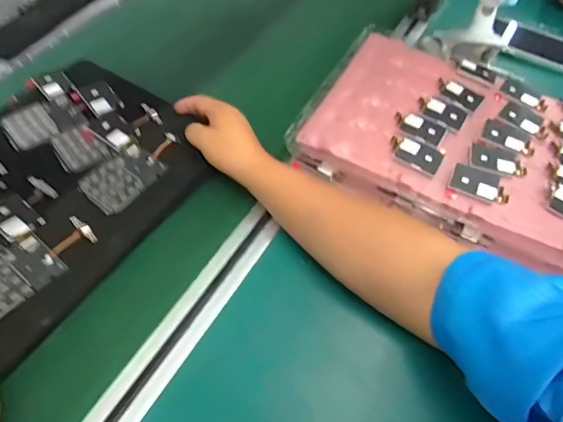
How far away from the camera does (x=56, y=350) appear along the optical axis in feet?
1.172

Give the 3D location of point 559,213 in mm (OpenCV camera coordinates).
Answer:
(281, 3, 404)

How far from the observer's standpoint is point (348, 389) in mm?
524

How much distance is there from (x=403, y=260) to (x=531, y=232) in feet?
0.469

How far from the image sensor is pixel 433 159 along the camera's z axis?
1.391 ft

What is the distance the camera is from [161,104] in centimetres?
49.3

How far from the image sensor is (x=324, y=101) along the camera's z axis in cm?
47.2

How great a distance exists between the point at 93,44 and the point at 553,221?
688mm

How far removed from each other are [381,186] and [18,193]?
0.375m

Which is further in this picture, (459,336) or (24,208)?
(24,208)

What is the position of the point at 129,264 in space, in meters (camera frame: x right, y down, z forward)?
(-0.151, 0.053, 0.401)

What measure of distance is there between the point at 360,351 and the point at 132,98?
429 millimetres

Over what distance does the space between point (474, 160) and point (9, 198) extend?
0.486 metres

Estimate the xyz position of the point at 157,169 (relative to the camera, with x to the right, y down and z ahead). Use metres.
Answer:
(-0.137, -0.046, 0.443)

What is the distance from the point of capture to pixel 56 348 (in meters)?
0.358

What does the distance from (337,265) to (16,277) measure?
0.966ft

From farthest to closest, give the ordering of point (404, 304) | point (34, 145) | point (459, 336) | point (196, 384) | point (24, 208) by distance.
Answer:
point (196, 384) → point (34, 145) → point (24, 208) → point (404, 304) → point (459, 336)

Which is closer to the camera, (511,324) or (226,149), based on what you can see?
(511,324)

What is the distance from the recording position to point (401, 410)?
19.70 inches

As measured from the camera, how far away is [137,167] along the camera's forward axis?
43.7 centimetres

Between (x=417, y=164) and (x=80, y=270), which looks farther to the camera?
(x=417, y=164)

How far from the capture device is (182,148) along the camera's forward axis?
45.5cm

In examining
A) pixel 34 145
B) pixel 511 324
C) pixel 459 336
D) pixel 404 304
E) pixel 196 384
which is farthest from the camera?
pixel 196 384
